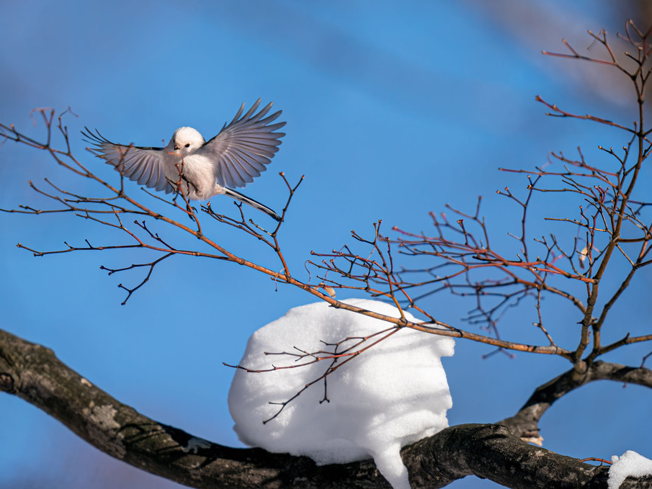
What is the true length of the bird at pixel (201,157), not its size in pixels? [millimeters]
approx. 160mm
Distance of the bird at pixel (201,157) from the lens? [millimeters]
approx. 720mm
